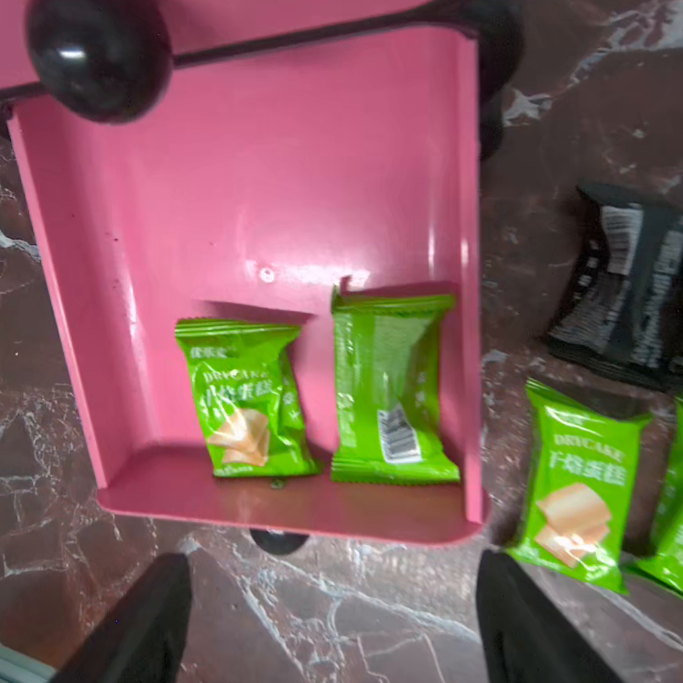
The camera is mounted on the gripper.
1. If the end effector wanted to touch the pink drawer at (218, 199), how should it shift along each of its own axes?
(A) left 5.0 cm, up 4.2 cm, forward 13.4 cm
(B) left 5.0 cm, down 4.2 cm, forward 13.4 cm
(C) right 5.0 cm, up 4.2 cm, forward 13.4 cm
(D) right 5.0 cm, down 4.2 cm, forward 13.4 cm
A
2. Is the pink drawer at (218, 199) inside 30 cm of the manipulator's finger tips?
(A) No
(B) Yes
B
